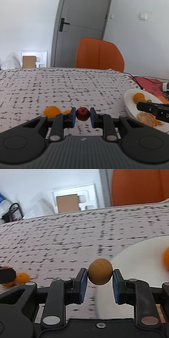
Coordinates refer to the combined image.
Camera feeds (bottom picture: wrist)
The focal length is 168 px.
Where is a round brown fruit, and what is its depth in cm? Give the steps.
Pixel: (100, 271)
Edges: (100, 258), (100, 285)
Span in pixels = 285 - 258 = 27 px
Actual span ≈ 2.2 cm
Depth = focal length · actual span / span in pixels = 168 · 2.2 / 27 = 13.7 cm
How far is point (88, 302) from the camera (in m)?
0.216
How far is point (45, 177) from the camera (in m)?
1.657
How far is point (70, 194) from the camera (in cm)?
168.2
